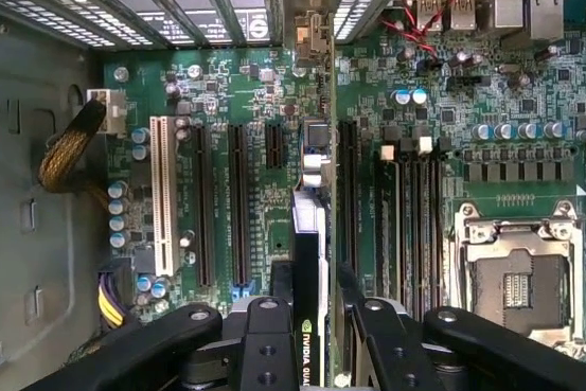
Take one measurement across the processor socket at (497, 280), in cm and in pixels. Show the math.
True size ~ 7.7 cm
Opposite edges: (447, 282), (582, 279)
Apparent size = sqrt((582 - 447)**2 + (282 - 279)**2) = 135 px
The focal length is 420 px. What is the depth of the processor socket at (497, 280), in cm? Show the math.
Distance from the camera = focal length * true size / apparent size = 420 * 7.7 / 135 = 24.0 cm
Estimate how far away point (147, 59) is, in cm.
23.2
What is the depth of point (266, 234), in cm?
23.6
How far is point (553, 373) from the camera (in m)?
0.081
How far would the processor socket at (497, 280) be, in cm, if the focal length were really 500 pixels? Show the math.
Distance from the camera = focal length * true size / apparent size = 500 * 7.7 / 135 = 28.5 cm
